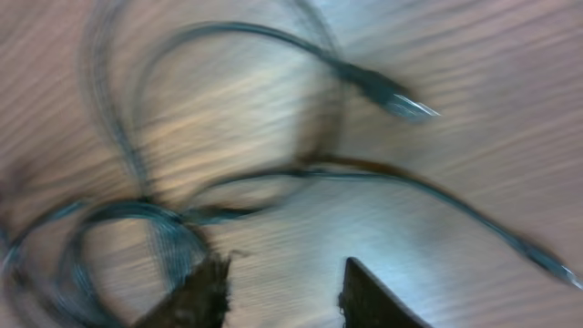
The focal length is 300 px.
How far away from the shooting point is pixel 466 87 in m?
0.149

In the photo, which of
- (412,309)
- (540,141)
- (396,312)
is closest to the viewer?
(396,312)

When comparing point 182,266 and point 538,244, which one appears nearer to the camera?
point 538,244

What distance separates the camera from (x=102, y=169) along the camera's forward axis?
0.207 metres

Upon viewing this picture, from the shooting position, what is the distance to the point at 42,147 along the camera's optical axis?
21.2 cm

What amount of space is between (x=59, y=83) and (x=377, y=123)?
206mm

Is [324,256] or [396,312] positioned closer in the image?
[396,312]

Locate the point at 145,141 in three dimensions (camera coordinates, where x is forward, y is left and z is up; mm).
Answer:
(194, 95, 14)

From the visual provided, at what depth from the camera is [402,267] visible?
185 mm

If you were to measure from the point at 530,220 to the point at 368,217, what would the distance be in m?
0.087

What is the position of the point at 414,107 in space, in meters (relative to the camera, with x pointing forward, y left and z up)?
(0.157, -0.067, 0.030)

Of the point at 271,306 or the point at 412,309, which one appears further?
the point at 271,306

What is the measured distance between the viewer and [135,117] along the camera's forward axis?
19.0 cm

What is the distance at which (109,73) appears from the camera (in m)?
0.185

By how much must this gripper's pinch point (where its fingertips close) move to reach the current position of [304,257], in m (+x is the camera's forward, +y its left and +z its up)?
(0.102, -0.011, -0.028)

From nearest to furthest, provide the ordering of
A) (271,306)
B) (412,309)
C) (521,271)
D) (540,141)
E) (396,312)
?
(396,312), (540,141), (521,271), (412,309), (271,306)

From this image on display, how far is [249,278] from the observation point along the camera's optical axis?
0.689ft

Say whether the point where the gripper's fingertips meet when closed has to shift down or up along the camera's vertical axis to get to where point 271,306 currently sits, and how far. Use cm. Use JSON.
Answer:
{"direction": "down", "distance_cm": 7.0}

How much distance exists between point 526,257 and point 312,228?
0.123 metres

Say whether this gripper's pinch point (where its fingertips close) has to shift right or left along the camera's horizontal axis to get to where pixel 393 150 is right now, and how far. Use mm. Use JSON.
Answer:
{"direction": "right", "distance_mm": 58}

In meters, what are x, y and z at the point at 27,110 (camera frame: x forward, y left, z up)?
(0.205, 0.183, 0.036)

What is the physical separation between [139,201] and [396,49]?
19.1cm

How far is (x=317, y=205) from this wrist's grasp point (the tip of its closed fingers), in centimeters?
9.1

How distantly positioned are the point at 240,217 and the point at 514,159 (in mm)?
161

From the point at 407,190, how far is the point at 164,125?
15.4 centimetres

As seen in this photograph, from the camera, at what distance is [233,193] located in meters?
0.193

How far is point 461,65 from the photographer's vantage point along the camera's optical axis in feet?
0.483
